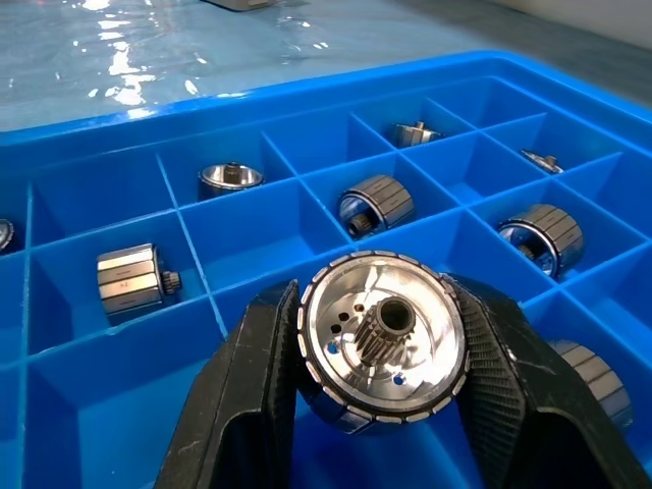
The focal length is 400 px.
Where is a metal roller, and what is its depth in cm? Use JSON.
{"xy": [383, 343], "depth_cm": 7.9}
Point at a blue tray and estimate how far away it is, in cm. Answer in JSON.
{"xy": [94, 391], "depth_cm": 13.2}
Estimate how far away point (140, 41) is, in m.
0.44
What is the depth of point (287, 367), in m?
0.08
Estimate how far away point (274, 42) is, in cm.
44.4
